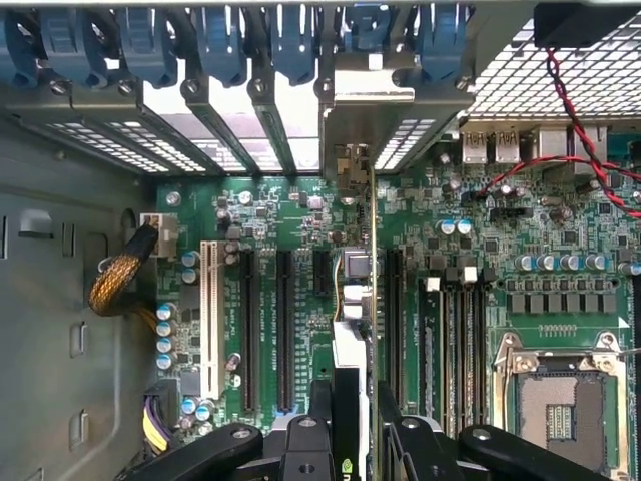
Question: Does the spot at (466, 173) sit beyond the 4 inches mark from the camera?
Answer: yes

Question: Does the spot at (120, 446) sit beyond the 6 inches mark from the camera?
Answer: yes

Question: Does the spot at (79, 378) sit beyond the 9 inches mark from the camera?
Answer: no

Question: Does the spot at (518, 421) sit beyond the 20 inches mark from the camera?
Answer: no

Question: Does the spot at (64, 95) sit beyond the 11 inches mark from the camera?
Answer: no

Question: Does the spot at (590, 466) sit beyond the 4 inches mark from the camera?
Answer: yes

